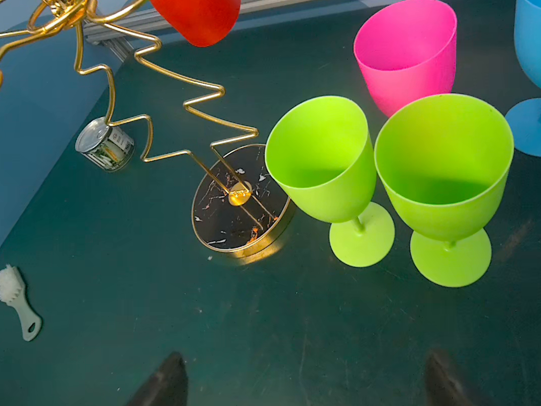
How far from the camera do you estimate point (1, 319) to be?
606mm

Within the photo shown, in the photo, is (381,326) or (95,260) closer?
(381,326)

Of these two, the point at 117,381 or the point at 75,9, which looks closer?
the point at 75,9

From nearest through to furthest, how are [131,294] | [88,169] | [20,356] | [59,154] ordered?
[131,294] → [20,356] → [88,169] → [59,154]

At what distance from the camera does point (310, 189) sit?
244 mm

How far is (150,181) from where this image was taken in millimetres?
602

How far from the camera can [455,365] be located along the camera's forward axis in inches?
11.63

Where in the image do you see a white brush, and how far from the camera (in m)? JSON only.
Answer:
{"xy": [12, 295], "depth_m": 0.603}

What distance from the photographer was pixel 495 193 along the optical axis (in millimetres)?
195

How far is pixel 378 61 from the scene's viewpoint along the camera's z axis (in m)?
0.31

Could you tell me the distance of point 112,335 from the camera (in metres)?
0.49

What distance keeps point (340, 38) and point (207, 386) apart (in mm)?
512

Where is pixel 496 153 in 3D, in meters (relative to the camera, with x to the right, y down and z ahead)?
(0.155, -0.032, 0.218)

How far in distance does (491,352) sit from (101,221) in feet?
1.91

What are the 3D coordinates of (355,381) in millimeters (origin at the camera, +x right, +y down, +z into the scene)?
(82, 154, 327)

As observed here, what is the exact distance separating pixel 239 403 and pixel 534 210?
0.34 meters

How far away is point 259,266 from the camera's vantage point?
1.409 feet

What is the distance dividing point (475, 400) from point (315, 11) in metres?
0.65
